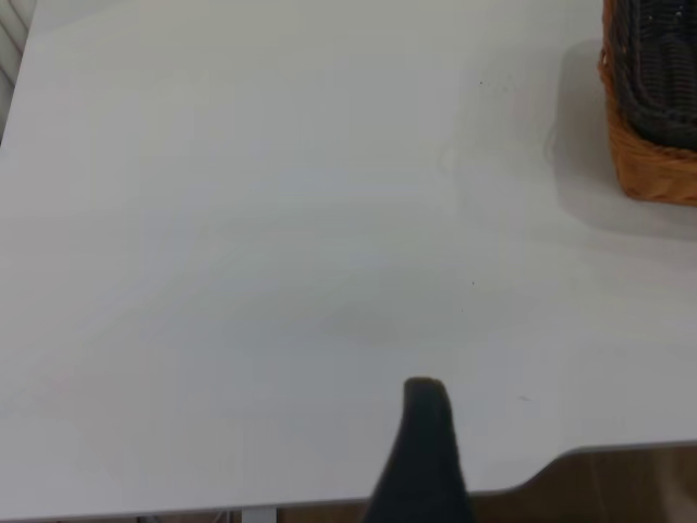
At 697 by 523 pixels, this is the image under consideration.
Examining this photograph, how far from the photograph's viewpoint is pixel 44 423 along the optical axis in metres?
0.479

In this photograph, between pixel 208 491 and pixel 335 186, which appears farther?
pixel 335 186

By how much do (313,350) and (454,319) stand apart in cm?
11.0

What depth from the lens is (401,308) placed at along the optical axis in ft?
1.679

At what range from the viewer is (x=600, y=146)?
57.6 cm

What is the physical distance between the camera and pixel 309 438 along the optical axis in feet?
1.538

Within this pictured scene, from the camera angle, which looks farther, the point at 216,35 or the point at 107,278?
the point at 216,35

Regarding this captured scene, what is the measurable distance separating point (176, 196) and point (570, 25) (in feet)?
1.315

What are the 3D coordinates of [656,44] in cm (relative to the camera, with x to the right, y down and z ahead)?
(25.3, -19.0, 56.8)

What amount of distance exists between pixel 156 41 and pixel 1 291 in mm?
277

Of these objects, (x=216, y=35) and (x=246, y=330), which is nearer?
(x=246, y=330)

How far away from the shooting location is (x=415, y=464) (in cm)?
9.4

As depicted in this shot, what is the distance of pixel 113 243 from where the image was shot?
54.4cm

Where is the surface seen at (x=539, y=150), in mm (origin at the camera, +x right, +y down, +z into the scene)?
(158, -102, 576)

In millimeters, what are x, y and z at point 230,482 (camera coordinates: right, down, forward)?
(-85, 145, 457)

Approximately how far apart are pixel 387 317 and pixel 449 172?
0.145 metres

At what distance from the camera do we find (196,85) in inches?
24.36

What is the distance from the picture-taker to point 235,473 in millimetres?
460

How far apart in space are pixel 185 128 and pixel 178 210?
87 millimetres

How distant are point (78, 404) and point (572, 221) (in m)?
0.403

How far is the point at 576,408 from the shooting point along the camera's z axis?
18.63 inches
